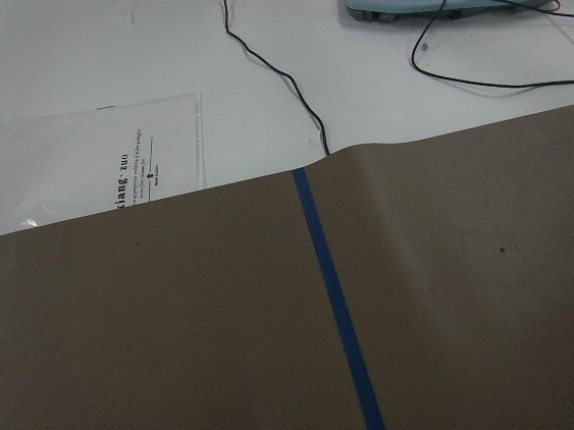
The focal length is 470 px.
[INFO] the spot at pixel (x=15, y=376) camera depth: 31.5 cm
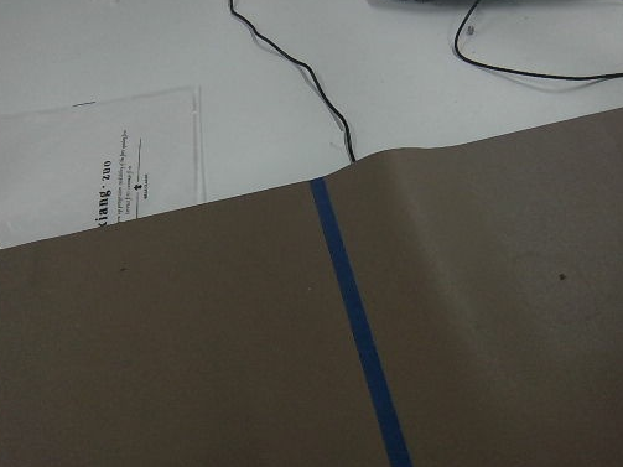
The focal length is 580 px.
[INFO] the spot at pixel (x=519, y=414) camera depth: 28.9 cm
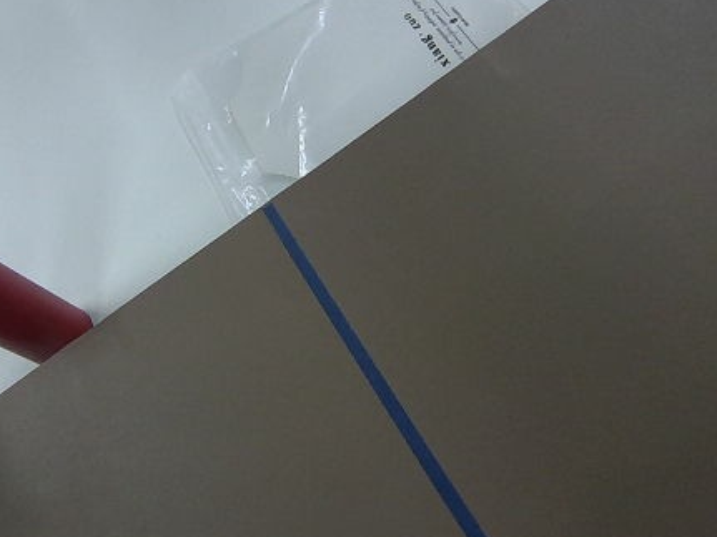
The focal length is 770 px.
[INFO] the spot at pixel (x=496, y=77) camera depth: 60.0 cm
